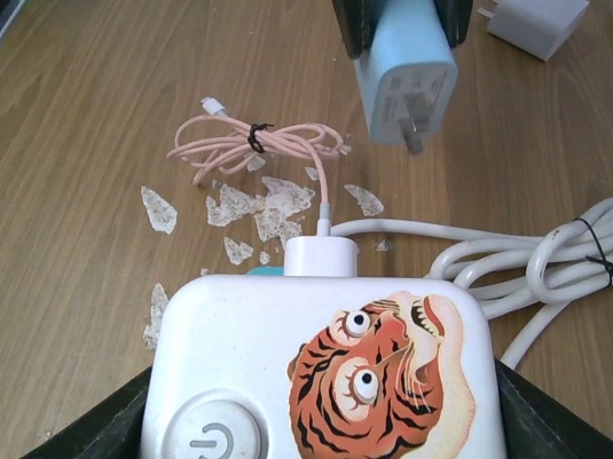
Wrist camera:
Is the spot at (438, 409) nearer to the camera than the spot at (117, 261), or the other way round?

the spot at (438, 409)

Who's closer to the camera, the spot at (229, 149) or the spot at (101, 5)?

the spot at (229, 149)

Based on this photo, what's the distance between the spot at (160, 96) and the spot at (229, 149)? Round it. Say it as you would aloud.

seven centimetres

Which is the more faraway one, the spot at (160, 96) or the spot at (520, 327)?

the spot at (160, 96)

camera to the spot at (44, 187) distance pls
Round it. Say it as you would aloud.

twenty-seven centimetres

